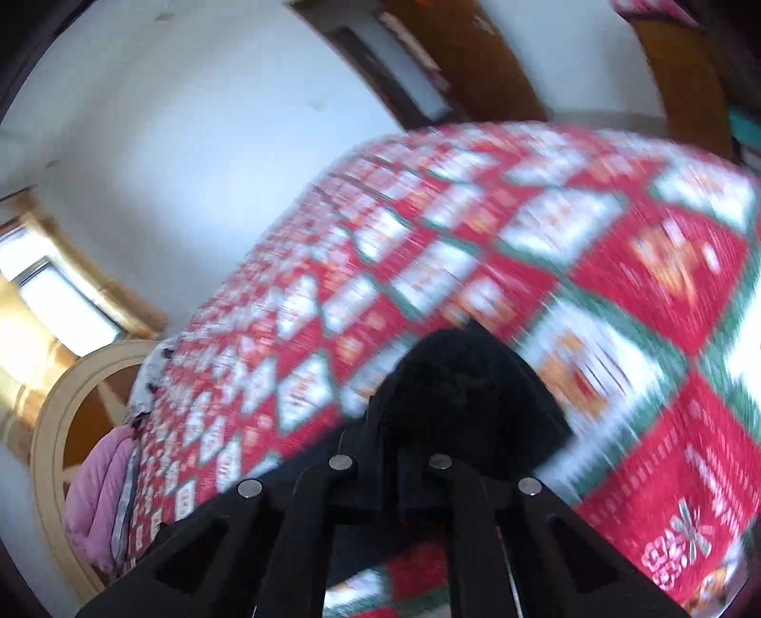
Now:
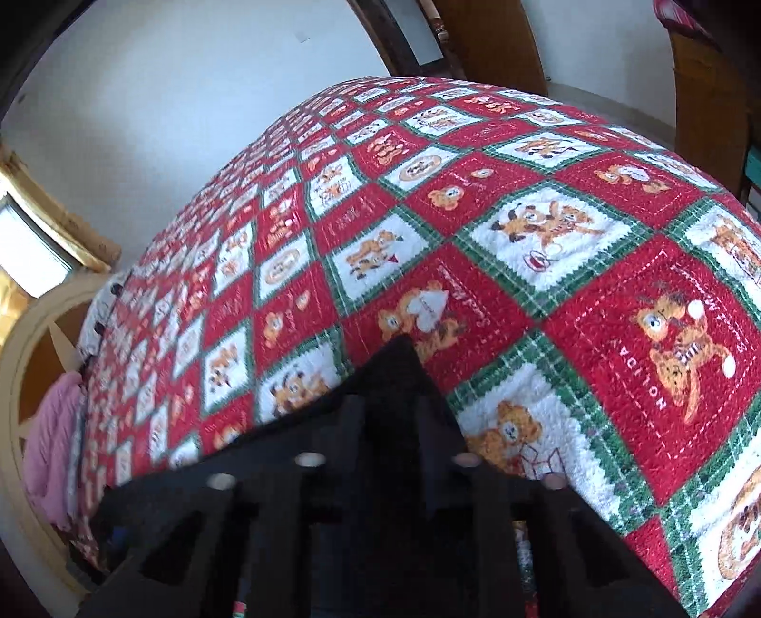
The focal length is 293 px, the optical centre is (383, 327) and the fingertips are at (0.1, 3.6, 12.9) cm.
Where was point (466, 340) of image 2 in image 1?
[521, 310]
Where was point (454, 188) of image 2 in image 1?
[485, 214]
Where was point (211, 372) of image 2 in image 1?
[288, 397]
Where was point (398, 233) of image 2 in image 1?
[448, 256]
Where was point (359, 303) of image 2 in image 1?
[428, 310]
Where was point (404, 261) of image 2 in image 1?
[458, 273]
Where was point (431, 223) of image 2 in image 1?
[473, 243]
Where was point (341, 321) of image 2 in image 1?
[415, 326]
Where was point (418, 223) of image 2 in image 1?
[463, 245]
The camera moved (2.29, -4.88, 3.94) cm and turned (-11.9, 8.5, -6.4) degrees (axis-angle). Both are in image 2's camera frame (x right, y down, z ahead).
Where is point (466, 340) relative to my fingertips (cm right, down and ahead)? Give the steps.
Same point in image 1: (521, 310)
Lens distortion: small
Without the rotation = (521, 310) rotated by (11.9, -8.5, 6.4) degrees = (478, 263)
Disparity in y = 263 − 340 = -77 px
Pixels from centre = 263 − 327 = -64 px
Depth = (focal length × move down − pixels from centre × move ahead) / disparity = (293 × (-4.88) − (-64) × 3.94) / (-77) = (-1429.84 − (-252.16)) / (-77) = -1177.68 / (-77) = 15.3 cm
Right of the camera ≈ 4.5 cm
Down from the camera ≈ 0.7 cm
From the fingertips = (right, down, depth) − fingertips = (4.5, 0.7, 15.3) − (0.1, 3.6, 12.9) = (4.4, -2.9, 2.4) cm
Is that point where the fingertips would close? no
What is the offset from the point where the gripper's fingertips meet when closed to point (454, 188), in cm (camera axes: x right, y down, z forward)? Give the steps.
Same point in image 1: (485, 214)
Lens distortion: noticeable, but triangulation still works here
Without the rotation = (485, 214) rotated by (11.9, -8.5, 6.4) degrees = (462, 155)
Disparity in y = 155 − 188 = -33 px
Pixels from centre = 155 − 327 = -172 px
Depth = (focal length × move down − pixels from centre × move ahead) / disparity = (293 × (-4.88) − (-172) × 3.94) / (-33) = (-1429.84 − (-677.68)) / (-33) = -752.16 / (-33) = 22.8 cm
Right of the camera ≈ 6.2 cm
Down from the camera ≈ -12.0 cm
From the fingertips = (right, down, depth) − fingertips = (6.2, -12.0, 22.8) − (0.1, 3.6, 12.9) = (6.1, -15.6, 9.9) cm
Is that point where the fingertips would close? no
